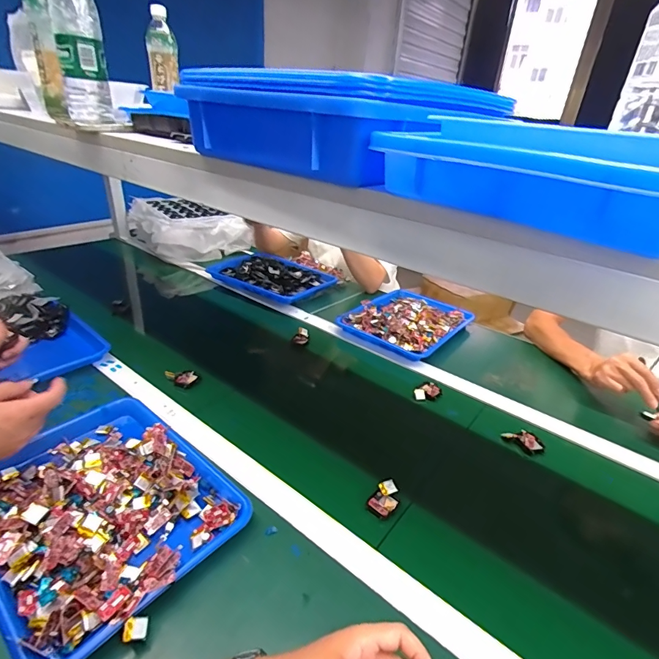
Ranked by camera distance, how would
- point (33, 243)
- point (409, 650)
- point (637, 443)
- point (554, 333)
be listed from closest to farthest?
point (409, 650) < point (637, 443) < point (554, 333) < point (33, 243)

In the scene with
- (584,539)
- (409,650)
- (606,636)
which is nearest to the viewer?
(409,650)

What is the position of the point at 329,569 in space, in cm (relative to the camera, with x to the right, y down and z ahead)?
(0.1, 27.9, 46.5)

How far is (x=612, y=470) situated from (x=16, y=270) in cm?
130.9

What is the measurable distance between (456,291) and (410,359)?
1674 millimetres

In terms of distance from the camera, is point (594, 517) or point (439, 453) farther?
point (439, 453)

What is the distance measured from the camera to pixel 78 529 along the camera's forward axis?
0.449 metres

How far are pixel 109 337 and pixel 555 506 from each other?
1.518 m

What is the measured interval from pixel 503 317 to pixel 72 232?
226.9cm

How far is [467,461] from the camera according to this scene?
1.232 meters

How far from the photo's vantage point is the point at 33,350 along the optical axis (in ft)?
2.681

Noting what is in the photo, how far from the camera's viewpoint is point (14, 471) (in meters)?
0.546

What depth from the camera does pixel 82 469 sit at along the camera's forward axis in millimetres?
521

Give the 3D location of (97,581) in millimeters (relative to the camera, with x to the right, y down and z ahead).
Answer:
(-240, 262, 421)

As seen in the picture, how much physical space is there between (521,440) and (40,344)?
3.050ft

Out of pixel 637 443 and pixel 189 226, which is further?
pixel 189 226

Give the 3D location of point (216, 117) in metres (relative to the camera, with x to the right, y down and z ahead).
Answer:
(-0.104, -0.196, 0.381)

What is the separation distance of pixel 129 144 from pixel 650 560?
132.0cm

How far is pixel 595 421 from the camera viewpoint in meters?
0.784

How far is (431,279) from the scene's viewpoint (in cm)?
252.5

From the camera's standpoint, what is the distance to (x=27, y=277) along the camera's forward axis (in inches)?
37.09

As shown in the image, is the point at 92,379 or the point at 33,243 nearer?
the point at 92,379

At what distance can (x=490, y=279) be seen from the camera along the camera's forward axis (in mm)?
304
